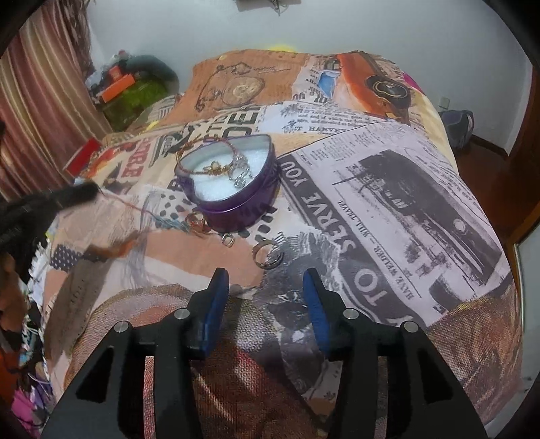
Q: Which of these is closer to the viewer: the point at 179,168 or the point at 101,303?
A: Depth-wise, of the point at 179,168 and the point at 101,303, the nearer is the point at 101,303.
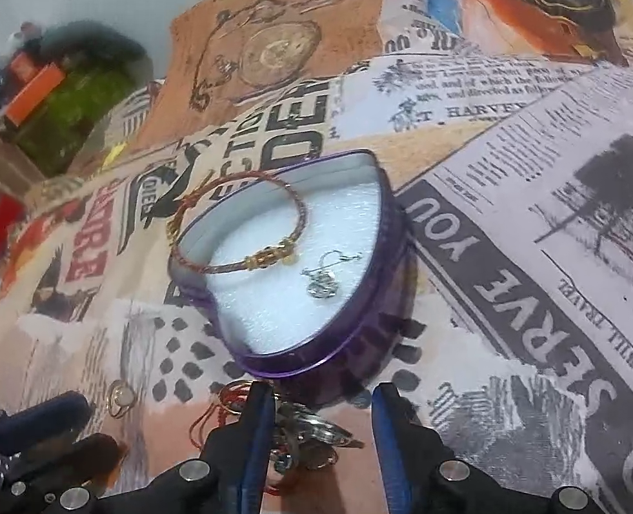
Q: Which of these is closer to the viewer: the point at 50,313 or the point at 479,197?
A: Depth-wise, of the point at 50,313 and the point at 479,197, the nearer is the point at 479,197.
